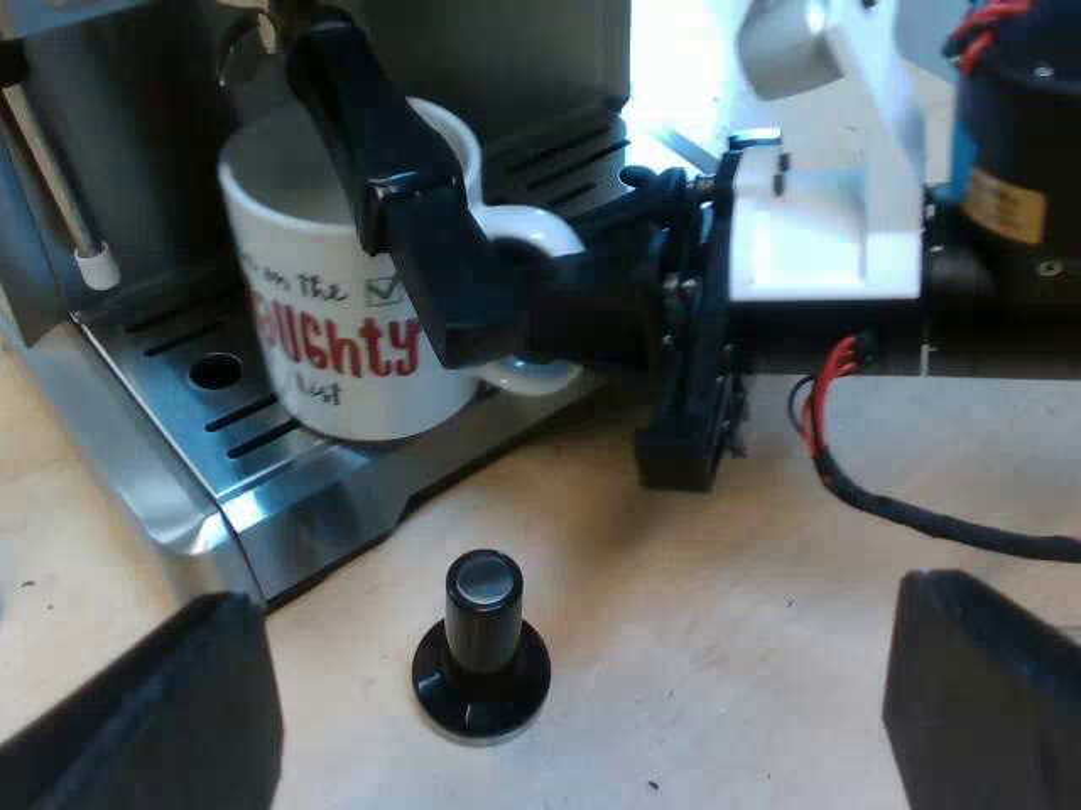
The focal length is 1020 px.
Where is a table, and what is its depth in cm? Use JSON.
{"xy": [727, 625], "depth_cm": 39.8}
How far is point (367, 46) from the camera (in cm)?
28.1
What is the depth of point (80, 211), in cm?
36.2
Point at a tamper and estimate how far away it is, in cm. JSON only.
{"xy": [482, 650], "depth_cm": 33.7}
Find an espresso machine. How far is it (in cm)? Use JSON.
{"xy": [102, 203], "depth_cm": 37.4}
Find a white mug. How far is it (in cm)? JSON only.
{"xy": [330, 321], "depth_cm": 32.5}
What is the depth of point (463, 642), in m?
0.336
